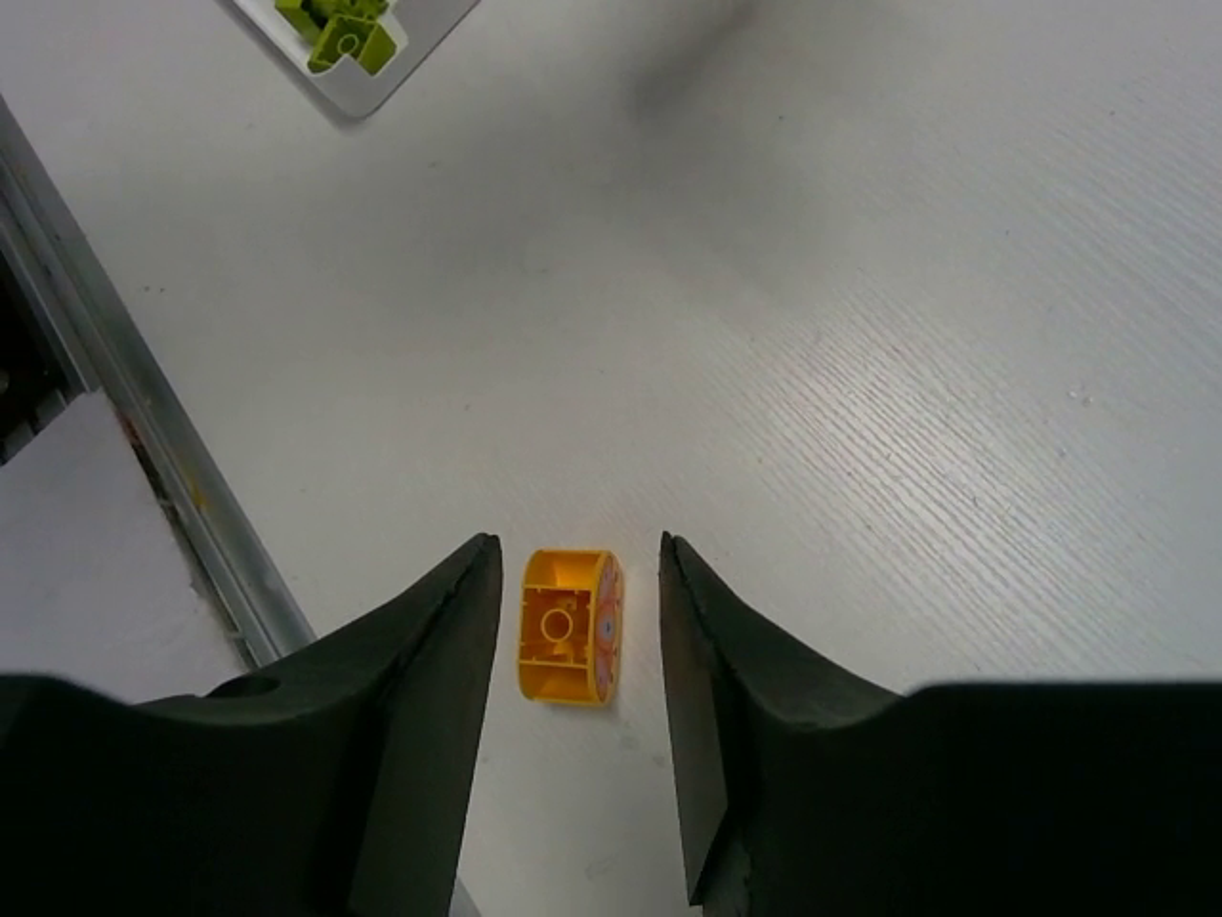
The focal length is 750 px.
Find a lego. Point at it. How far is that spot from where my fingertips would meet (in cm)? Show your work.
Where the fingertips would meet: pixel (579, 553), depth ≈ 14.9 cm
Lego: pixel (569, 587), depth ≈ 30.0 cm
Ahead = object depth - fingertip depth = 30.0 - 14.9 = 15.1 cm
Right of the fingertips ≈ -1.0 cm
Down from the fingertips ≈ 3.0 cm
Distance = sqrt(ahead^2 + right^2 + down^2) = sqrt(15.1^2 + (-1.0)^2 + 3.0^2) = 15.4 cm
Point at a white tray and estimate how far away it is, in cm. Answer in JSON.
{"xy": [354, 86], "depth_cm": 41.9}
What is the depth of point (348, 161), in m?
0.433
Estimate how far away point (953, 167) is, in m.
0.329
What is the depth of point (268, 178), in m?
0.449
